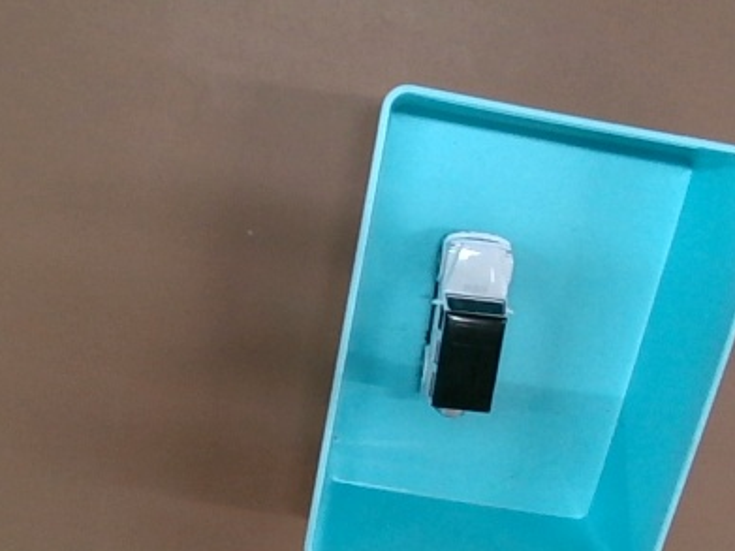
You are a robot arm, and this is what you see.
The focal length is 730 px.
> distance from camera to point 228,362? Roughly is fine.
The camera is 56 cm from point 228,362.
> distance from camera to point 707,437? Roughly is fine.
The camera is 58 cm from point 707,437.
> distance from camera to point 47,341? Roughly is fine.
The camera is 55 cm from point 47,341.
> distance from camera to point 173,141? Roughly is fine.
The camera is 52 cm from point 173,141.
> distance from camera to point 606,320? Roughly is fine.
The camera is 55 cm from point 606,320.
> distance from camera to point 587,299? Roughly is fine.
The camera is 55 cm from point 587,299.
